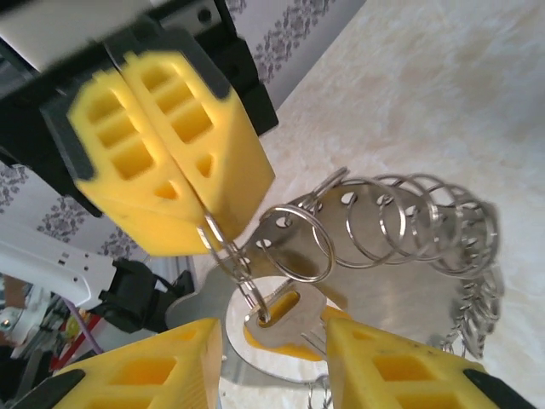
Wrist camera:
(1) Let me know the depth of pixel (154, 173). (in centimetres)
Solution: 8.8 cm
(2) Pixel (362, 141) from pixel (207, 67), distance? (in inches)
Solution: 15.2 in
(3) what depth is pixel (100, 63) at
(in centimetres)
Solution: 11.8 cm
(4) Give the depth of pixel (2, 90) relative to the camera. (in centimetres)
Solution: 11.2 cm
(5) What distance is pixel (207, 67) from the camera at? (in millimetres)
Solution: 100 mm
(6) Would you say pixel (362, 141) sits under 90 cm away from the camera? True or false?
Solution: True
